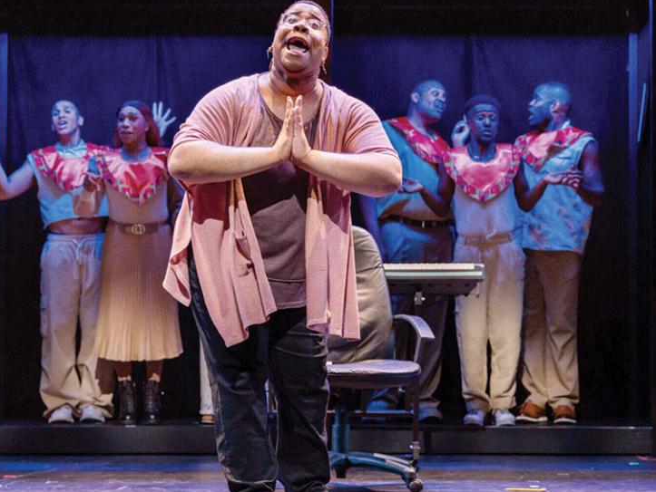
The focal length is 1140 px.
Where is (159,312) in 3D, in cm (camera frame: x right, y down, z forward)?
(-91, 36, 613)

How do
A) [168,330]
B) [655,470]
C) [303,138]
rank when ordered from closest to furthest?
1. [303,138]
2. [655,470]
3. [168,330]

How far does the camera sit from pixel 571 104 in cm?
649

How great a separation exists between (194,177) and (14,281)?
348 centimetres

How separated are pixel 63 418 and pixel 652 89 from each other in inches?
138

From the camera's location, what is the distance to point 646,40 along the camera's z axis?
607 cm

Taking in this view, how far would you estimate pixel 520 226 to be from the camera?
6284mm

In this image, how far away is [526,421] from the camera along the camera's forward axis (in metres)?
6.13

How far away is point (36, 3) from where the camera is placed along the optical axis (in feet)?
21.2

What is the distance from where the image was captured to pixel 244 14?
6.63 metres

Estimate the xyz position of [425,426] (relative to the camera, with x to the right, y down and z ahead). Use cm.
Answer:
(50, 92, 585)

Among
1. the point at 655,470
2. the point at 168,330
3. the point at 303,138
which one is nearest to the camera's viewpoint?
the point at 303,138

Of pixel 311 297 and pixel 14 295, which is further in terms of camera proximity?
pixel 14 295

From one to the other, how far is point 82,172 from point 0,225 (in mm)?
655

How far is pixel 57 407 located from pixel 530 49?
3323 mm

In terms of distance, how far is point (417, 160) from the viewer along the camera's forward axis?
20.8 ft

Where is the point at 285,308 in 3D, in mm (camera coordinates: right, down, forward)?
(-131, 192, 3494)

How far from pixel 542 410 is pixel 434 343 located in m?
0.69

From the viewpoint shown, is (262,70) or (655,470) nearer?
(655,470)

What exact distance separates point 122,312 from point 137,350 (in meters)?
0.22

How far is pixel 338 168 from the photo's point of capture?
3.33m

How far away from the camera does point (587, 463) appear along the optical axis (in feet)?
18.0

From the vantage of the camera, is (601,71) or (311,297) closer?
(311,297)
